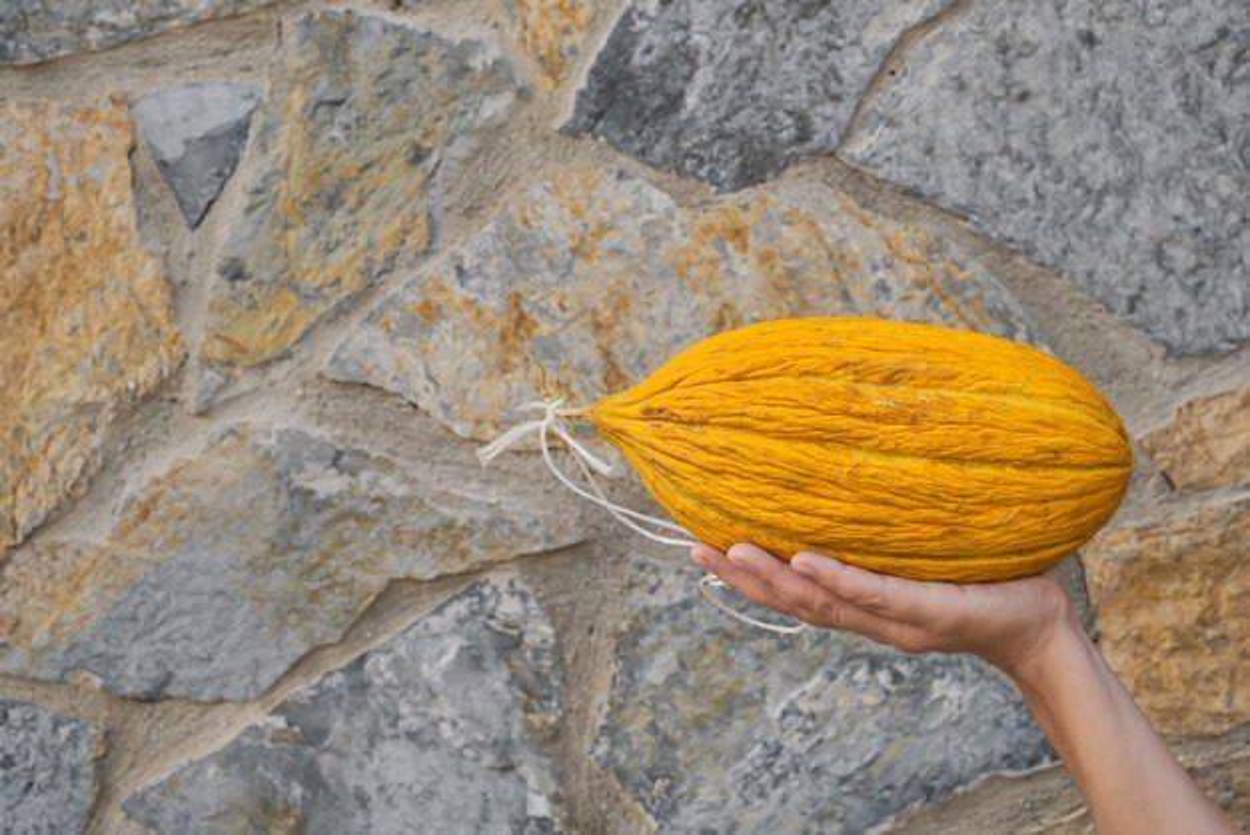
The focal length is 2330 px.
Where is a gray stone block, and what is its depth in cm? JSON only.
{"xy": [196, 138], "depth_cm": 117.7}
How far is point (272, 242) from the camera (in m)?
1.180
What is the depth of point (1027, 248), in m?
1.173
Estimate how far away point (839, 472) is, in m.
0.945
